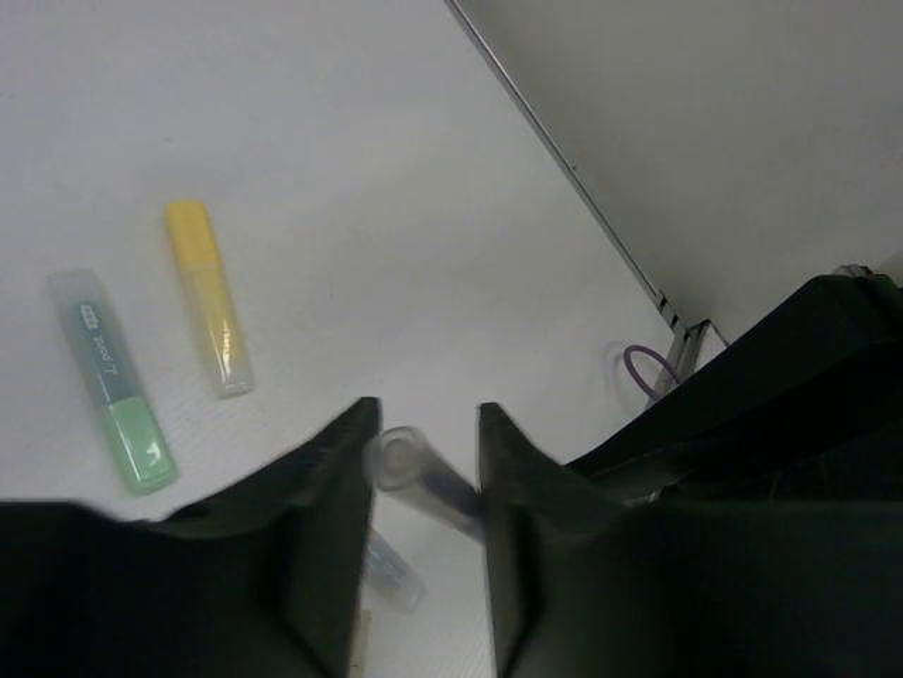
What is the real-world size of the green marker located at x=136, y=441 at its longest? That's around 117 mm.
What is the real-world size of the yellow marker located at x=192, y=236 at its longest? That's around 117 mm.
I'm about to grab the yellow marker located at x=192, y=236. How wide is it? About 22 mm, judging by the image.
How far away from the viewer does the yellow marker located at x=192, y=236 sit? Maybe 316 mm.
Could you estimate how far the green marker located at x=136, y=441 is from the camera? Depth: 263 mm.
